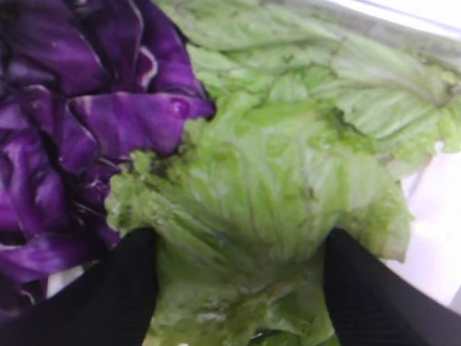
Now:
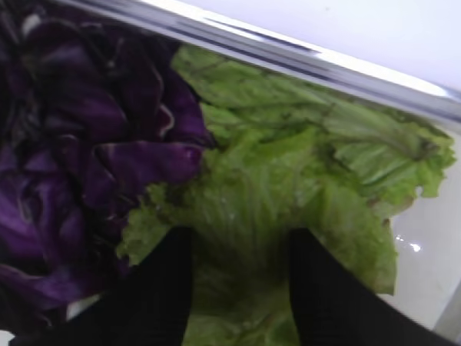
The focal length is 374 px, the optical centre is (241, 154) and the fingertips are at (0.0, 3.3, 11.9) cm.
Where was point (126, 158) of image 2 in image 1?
[105, 114]
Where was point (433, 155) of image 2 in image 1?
[458, 103]
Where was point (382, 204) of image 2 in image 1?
[396, 162]
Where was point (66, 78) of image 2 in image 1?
[28, 14]
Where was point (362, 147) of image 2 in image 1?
[376, 95]
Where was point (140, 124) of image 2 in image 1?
[118, 71]
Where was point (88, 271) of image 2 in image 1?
[70, 241]
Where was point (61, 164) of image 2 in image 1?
[33, 120]
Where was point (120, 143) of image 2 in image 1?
[97, 95]
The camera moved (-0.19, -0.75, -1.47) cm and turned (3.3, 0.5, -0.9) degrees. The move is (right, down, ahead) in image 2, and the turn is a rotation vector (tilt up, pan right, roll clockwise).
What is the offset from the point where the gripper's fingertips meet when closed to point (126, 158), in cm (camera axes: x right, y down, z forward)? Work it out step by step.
Same point in image 1: (105, 114)
Lens distortion: small
With the camera's turn undone = (105, 114) rotated by (-3.3, -0.5, 0.9) degrees = (102, 133)
Shift in y = 133 - 158 = -25 px
Pixels from centre = 133 - 154 = -21 px
Depth = (focal length * move down - pixels from centre * move ahead) / shift = (374 * (-0.75) - (-21) * (-1.47)) / (-25) = (-280.5 - 30.87) / (-25) = -311.37 / (-25) = 12.5 cm
Right of the camera = (x - centre x) * depth / focal length = (126 - 241) * 12.5 / 374 = -3.8 cm
Down from the camera = (y - centre y) * depth / focal length = (158 - 154) * 12.5 / 374 = 0.1 cm
From the fingertips = (right, down, depth) - fingertips = (-3.8, 0.1, 12.5) - (0.0, 3.3, 11.9) = (-3.8, -3.2, 0.6) cm
Would closing now pinch that exact spot? no
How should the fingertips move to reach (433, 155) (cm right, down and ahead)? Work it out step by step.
Same point in image 1: (458, 103)
Lens distortion: small
With the camera's turn undone = (458, 103) rotated by (-3.3, -0.5, 0.9) degrees = (453, 128)
Shift in y = 128 - 155 = -27 px
Pixels from centre = 128 - 154 = -26 px
Depth = (focal length * move down - pixels from centre * move ahead) / shift = (374 * (-0.75) - (-26) * (-1.47)) / (-27) = (-280.5 - 38.22) / (-27) = -318.72 / (-27) = 11.8 cm
Right of the camera = (x - centre x) * depth / focal length = (433 - 241) * 11.8 / 374 = 6.1 cm
Down from the camera = (y - centre y) * depth / focal length = (155 - 154) * 11.8 / 374 = 0.0 cm
From the fingertips = (right, down, depth) - fingertips = (6.1, 0.0, 11.8) - (0.0, 3.3, 11.9) = (6.1, -3.3, -0.1) cm
Would closing now pinch that exact spot? no
